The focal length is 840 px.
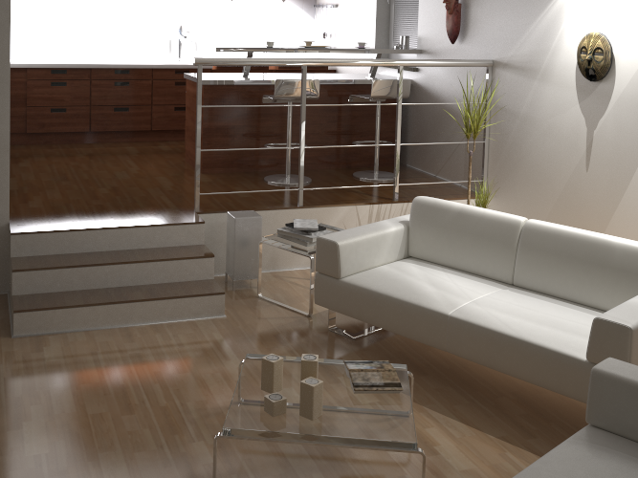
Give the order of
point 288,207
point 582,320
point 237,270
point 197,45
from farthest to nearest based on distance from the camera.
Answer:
point 197,45 > point 288,207 > point 237,270 > point 582,320

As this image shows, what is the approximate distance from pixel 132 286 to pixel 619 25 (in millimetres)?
3348

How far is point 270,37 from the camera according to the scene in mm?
9275

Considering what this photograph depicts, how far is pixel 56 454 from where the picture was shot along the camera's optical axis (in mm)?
3603

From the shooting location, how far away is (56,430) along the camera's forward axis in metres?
3.78

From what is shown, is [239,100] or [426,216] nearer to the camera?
[426,216]

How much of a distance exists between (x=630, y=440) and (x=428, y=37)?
15.2 feet

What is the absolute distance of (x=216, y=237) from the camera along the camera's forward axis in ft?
19.1

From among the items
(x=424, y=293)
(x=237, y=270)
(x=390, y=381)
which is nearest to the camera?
(x=390, y=381)

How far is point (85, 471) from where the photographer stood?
11.5 feet

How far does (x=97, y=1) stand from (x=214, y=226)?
3.92m

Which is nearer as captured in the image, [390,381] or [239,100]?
[390,381]

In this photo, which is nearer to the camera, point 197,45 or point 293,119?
point 293,119

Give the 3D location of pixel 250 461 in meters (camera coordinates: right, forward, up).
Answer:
(-0.29, 3.64, -0.88)

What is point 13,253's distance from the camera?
5.07m

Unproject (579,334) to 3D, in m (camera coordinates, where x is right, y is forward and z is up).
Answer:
(1.18, 4.05, -0.41)

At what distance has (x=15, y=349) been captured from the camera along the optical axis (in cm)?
456

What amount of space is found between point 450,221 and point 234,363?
1458 mm

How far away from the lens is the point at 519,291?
181 inches

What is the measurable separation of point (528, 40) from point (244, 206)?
2328mm

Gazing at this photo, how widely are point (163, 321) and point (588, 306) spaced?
2.33 metres

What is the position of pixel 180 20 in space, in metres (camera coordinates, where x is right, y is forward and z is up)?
(-1.51, 8.83, 2.35)

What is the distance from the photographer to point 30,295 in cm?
490
